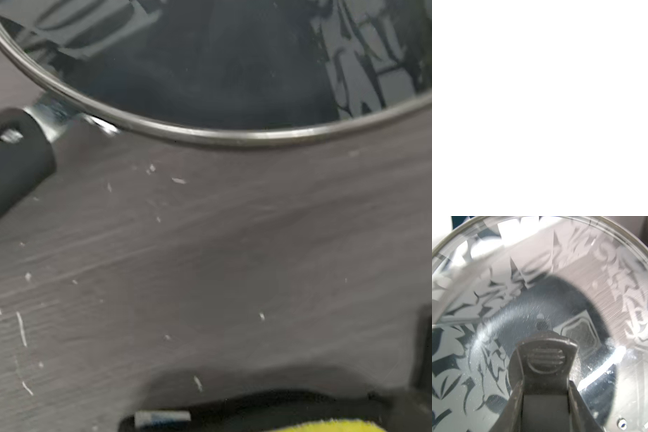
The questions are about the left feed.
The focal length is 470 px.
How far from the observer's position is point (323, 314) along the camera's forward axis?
0.785ft

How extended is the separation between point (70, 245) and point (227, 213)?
8.7 cm

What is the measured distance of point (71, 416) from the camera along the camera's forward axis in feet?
0.756

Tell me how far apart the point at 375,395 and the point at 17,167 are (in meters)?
0.177

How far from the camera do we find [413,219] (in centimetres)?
25.1

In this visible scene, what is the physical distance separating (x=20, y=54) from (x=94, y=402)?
0.152m

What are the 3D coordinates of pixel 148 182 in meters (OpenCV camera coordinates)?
(-0.039, -0.019, 0.264)

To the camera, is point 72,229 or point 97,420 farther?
point 72,229

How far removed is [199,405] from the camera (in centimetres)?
23.0

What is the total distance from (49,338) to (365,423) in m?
0.148

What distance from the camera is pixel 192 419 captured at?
22.1cm

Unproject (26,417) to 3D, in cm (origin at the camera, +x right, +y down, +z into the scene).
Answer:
(-9.0, 8.7, 23.1)

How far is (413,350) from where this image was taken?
23.3cm

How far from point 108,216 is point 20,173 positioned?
0.087 metres

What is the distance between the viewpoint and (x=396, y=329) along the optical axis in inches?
9.29

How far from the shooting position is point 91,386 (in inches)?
9.20

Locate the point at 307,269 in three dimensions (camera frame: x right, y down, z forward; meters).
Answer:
(0.044, 0.023, 0.245)

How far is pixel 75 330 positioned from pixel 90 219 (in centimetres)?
5.4

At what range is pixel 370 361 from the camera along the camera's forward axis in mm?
233
